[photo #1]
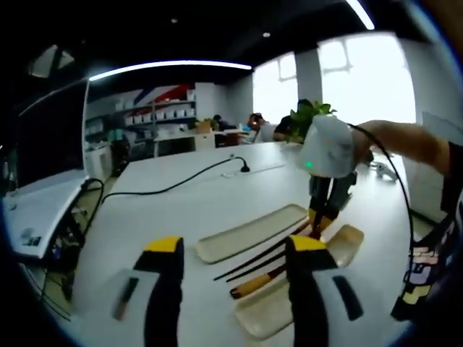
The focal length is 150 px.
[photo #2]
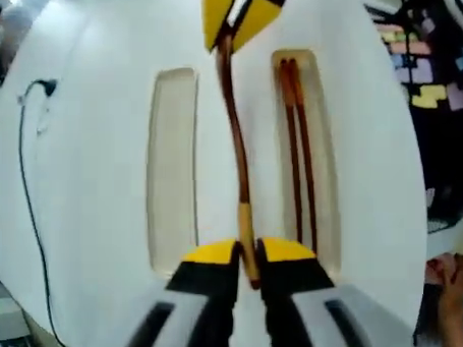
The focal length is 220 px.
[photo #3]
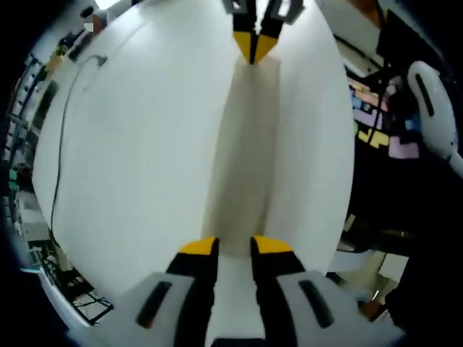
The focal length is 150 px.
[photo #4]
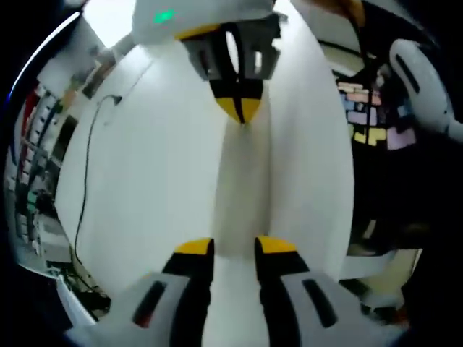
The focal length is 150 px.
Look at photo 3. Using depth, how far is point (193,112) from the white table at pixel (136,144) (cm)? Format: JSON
{"answer_cm": 8.7}
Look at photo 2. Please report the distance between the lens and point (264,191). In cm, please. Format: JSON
{"answer_cm": 20.1}
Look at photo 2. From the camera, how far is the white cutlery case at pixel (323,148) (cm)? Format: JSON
{"answer_cm": 19.6}
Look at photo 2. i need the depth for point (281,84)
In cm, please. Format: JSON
{"answer_cm": 21.1}
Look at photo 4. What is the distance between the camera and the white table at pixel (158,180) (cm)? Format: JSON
{"answer_cm": 21.2}
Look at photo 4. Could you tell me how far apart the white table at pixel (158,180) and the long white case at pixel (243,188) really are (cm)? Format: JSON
{"answer_cm": 13.1}
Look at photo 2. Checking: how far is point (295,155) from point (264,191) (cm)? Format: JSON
{"answer_cm": 4.6}
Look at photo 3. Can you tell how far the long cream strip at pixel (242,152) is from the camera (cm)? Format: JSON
{"answer_cm": 16.0}
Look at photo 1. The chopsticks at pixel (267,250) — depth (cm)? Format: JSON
{"answer_cm": 21.0}
